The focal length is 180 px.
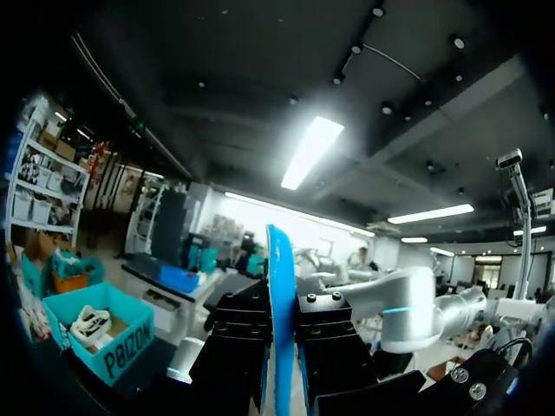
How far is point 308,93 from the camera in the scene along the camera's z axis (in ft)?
6.172

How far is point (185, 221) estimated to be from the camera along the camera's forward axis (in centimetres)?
165.3

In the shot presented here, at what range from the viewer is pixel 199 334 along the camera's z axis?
1250mm

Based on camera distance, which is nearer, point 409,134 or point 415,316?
point 415,316

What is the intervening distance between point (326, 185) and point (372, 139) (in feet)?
4.789

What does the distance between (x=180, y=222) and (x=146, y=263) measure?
1.844 feet

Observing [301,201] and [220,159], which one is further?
[301,201]

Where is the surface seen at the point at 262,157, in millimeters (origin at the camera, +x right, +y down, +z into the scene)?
(-418, -1145, 3640)

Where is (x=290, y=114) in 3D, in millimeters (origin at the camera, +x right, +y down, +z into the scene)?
(106, -1403, 2357)

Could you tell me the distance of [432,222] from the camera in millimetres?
3639

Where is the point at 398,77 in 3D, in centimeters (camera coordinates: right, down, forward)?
(115.8, -135.6, 117.3)

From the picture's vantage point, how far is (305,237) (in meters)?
4.811

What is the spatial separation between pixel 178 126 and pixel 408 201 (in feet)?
16.753

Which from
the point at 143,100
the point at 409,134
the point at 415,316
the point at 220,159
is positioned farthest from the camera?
the point at 220,159

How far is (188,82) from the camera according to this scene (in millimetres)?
1949

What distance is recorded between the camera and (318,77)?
160.0cm

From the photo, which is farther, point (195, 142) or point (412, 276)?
point (195, 142)

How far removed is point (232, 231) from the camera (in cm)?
440.4

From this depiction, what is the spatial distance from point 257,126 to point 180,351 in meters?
2.897

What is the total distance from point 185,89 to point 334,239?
4.849 metres

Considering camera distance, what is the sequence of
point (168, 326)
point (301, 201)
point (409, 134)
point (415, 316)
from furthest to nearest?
1. point (301, 201)
2. point (409, 134)
3. point (168, 326)
4. point (415, 316)

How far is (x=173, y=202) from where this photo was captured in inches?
64.52

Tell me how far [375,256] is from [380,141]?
3.763m
